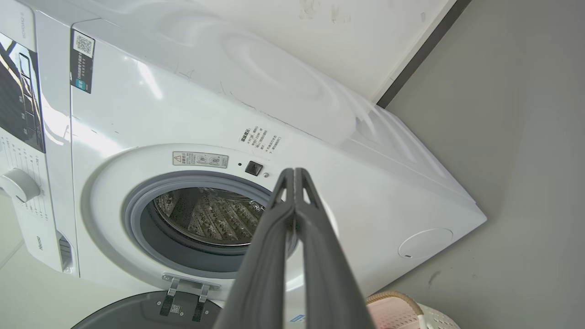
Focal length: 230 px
How far is the surface at (145, 229) from me, looking through this camera?
0.465 metres
Can you estimate how far the surface at (405, 60) is from the surface at (369, 292)?
0.778 metres
Determine whether the surface at (114, 214) is positioned at a distance of less than 0.2 metres from the camera. Write 1 for yes and 0 for no.
0
Is the camera closer to the surface at (369, 292) than to the surface at (212, 155)? Write 1 for yes and 0 for no.
0
Between the surface at (114, 214) and the surface at (190, 298), what's the distance?
0.284 metres
Tell me how far into the scene the surface at (46, 85) sits, measured from the camera.
0.257 metres
